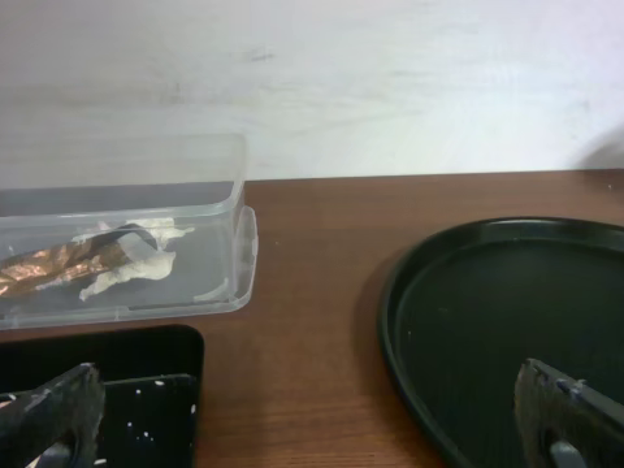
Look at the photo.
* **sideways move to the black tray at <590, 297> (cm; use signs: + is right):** 25
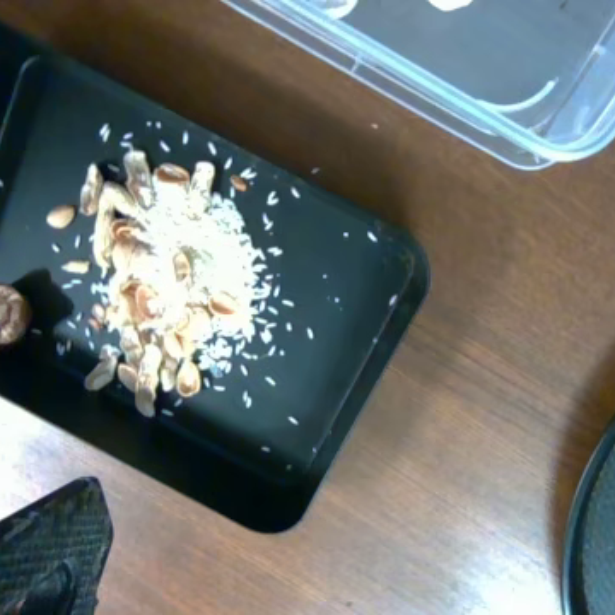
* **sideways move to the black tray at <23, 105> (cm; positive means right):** -20
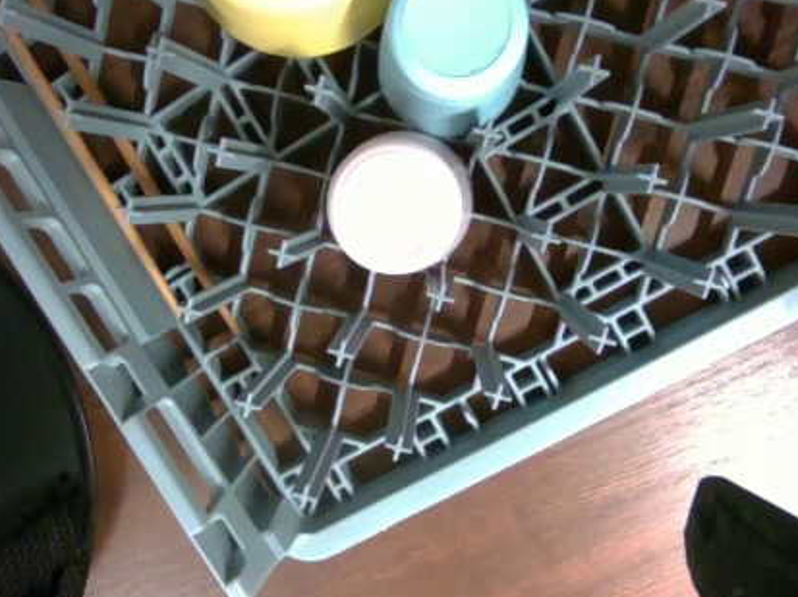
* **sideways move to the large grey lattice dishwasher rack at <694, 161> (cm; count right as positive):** 17
